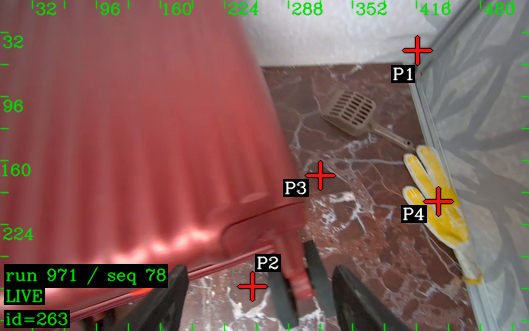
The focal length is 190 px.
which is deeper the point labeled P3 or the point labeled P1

The point labeled P1.

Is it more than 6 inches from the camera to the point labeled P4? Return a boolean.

True

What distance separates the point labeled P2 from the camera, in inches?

13.2 inches.

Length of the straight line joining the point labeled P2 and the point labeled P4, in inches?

15.0 inches.

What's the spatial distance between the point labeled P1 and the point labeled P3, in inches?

15.5 inches.

